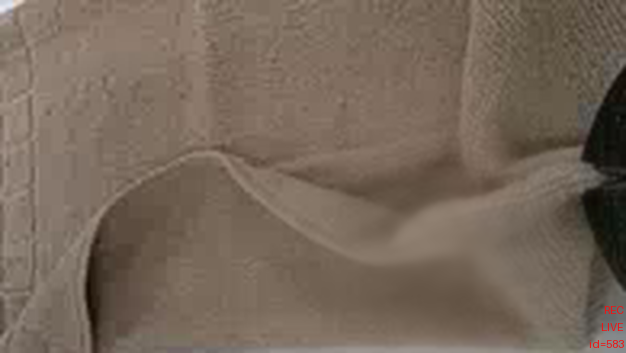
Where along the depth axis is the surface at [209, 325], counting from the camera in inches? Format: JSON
{"estimate_in": 12.4}

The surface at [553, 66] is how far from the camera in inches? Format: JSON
{"estimate_in": 9.0}

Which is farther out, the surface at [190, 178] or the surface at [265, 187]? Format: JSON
{"estimate": "surface at [190, 178]"}

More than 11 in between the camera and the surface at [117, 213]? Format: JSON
{"estimate": true}

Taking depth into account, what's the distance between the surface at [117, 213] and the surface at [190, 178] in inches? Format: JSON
{"estimate_in": 2.1}

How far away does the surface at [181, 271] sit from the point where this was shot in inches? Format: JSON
{"estimate_in": 13.0}

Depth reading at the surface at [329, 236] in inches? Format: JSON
{"estimate_in": 10.2}

